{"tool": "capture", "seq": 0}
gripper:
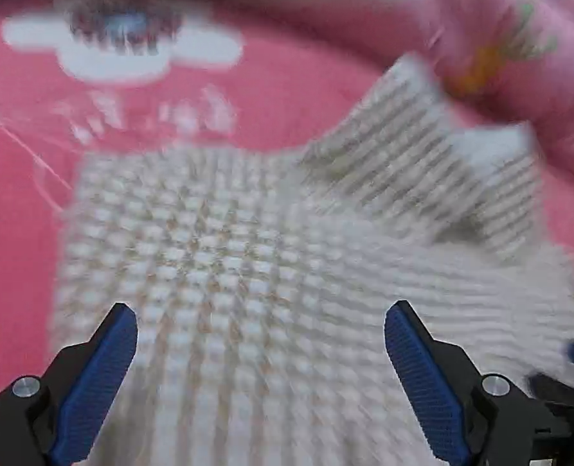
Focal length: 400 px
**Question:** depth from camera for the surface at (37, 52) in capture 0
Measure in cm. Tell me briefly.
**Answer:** 22.1 cm, roughly.

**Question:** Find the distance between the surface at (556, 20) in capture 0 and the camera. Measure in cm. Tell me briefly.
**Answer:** Estimated at 40.3 cm.

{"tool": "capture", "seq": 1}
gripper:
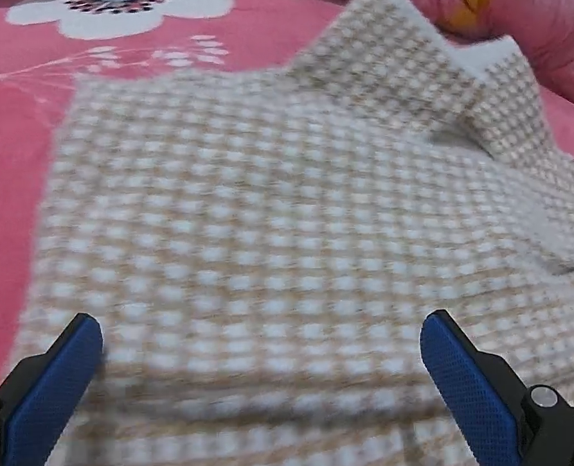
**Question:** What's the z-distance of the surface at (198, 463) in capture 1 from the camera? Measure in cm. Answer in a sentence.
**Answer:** That's 10.9 cm.

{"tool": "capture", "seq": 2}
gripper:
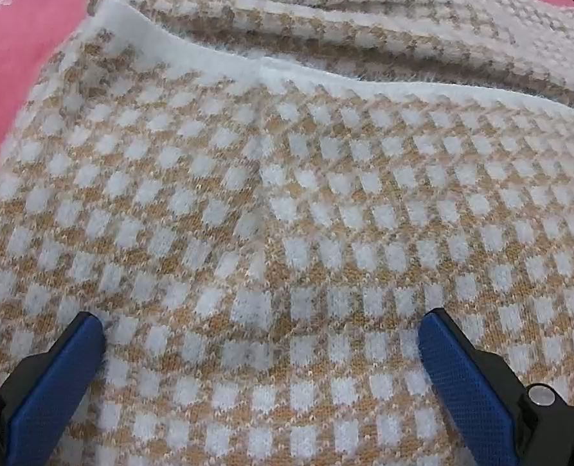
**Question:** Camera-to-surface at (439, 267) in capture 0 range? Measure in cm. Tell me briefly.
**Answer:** Around 22.9 cm.

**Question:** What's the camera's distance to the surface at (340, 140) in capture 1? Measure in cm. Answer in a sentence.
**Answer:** It's about 22.1 cm away.

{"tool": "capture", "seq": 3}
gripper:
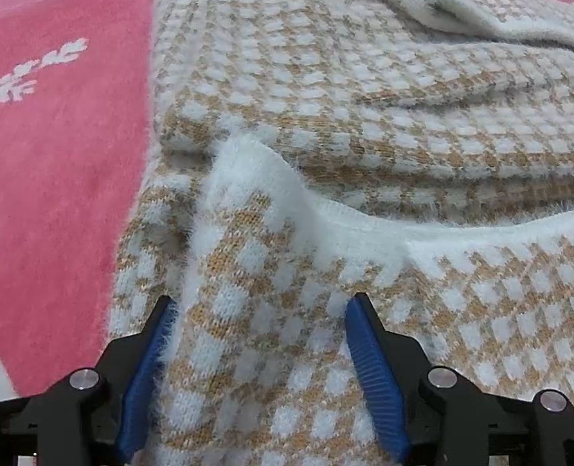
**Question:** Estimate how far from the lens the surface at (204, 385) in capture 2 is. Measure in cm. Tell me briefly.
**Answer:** Close to 10.4 cm.

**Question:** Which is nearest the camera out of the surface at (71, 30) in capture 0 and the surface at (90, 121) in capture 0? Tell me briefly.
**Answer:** Should be the surface at (90, 121) in capture 0.

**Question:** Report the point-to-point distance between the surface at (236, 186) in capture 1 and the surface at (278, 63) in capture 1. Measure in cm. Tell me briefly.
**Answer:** ~13.9 cm

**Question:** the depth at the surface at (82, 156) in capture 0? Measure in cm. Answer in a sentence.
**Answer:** The depth is 18.2 cm.

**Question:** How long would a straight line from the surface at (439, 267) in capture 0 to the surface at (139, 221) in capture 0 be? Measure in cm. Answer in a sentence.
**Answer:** My estimate is 17.3 cm.

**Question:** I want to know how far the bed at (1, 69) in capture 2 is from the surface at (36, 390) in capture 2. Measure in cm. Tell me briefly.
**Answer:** ~17.2 cm

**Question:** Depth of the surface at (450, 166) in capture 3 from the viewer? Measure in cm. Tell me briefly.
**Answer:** Maybe 12.9 cm.

